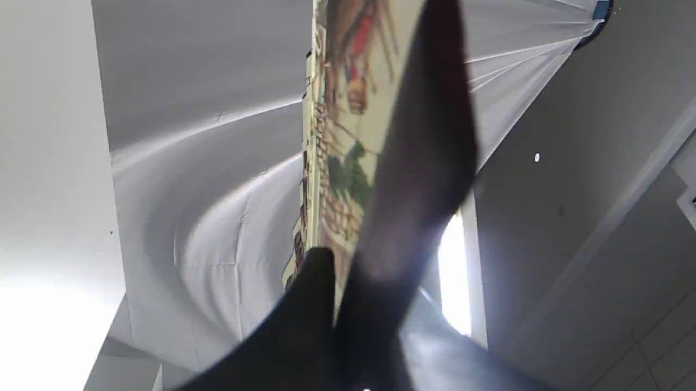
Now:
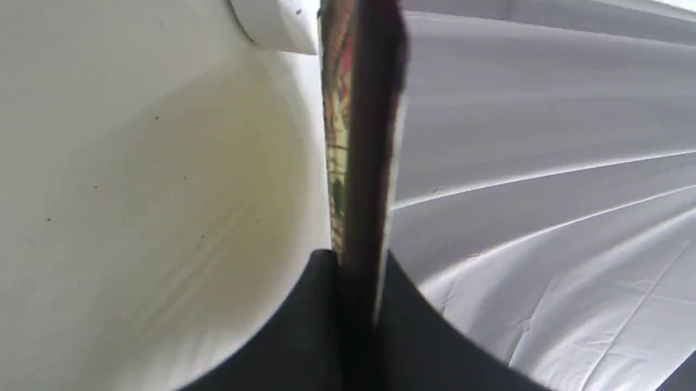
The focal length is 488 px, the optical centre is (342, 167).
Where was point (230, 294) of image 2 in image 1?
out of view
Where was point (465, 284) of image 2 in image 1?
[254, 201]
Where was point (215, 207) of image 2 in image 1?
out of view
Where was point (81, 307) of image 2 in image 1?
out of view
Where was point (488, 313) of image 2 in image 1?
[277, 224]
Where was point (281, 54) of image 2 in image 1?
out of view
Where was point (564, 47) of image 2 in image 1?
out of view
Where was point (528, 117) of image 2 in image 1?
[293, 42]
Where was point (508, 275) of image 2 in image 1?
[291, 188]
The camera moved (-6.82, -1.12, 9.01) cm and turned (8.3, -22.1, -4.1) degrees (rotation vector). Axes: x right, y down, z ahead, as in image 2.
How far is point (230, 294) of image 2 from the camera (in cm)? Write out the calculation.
In image 1: out of view, so can't triangulate
Depth ≈ 32.7 cm
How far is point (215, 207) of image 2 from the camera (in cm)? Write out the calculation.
In image 1: out of view, so can't triangulate
Depth ≈ 27.9 cm
